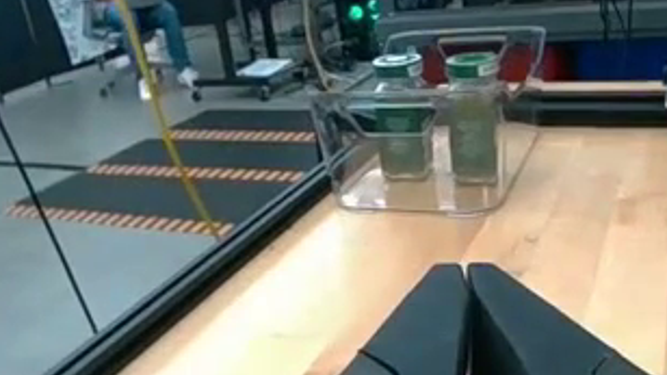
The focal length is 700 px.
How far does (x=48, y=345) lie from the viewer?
2.27m

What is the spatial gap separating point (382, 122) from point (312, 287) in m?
0.15

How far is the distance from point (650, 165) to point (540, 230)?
15.9 centimetres

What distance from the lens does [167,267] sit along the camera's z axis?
8.728 feet

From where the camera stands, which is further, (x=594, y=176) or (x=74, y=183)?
(x=74, y=183)

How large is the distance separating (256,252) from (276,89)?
4466 millimetres

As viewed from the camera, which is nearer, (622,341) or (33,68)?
(622,341)

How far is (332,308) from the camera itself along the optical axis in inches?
18.42

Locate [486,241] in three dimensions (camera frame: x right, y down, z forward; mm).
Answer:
(115, 41, 521)

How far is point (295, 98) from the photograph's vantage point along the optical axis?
470.3 centimetres

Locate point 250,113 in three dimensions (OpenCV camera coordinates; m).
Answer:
(-0.519, -0.468, 4.519)

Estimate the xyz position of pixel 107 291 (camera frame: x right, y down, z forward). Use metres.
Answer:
(-0.793, 0.367, 2.555)

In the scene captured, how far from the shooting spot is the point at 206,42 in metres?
5.67

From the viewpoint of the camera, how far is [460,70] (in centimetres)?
58.6

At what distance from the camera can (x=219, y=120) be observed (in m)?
4.46

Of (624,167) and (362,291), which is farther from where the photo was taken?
(624,167)

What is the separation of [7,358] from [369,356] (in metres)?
2.44

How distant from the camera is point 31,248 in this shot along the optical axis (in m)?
3.04

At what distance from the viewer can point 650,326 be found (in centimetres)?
39.0

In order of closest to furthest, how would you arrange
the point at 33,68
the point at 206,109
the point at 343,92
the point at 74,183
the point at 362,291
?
the point at 362,291 < the point at 343,92 < the point at 74,183 < the point at 206,109 < the point at 33,68

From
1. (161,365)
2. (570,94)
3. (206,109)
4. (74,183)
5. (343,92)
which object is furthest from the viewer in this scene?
(206,109)

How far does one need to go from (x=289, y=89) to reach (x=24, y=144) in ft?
5.66

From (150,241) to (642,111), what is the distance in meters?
2.46
